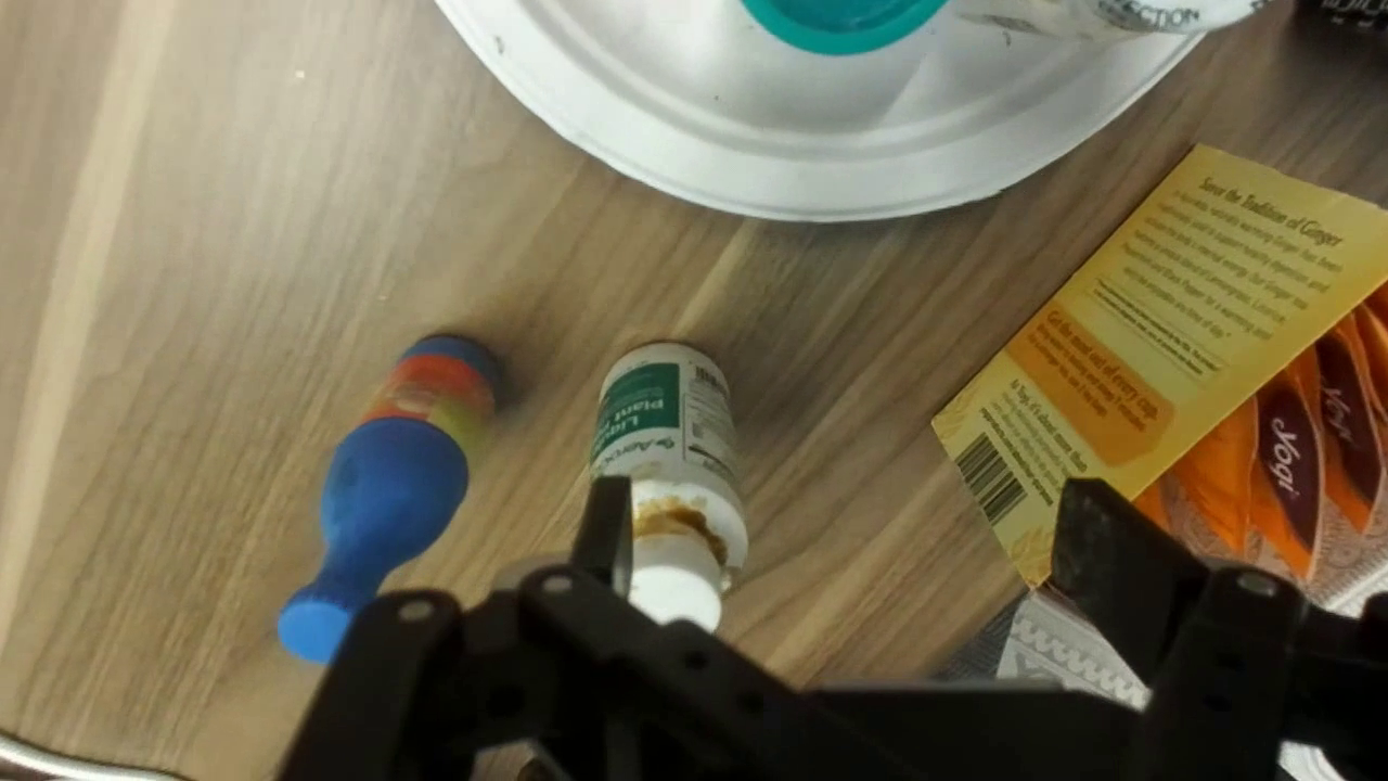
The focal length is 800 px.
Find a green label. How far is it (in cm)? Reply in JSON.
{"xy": [643, 394], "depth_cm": 22.0}
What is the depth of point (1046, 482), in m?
0.208
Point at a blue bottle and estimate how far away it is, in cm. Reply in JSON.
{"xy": [397, 473], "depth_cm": 18.5}
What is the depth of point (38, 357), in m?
0.246
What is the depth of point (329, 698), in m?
0.091
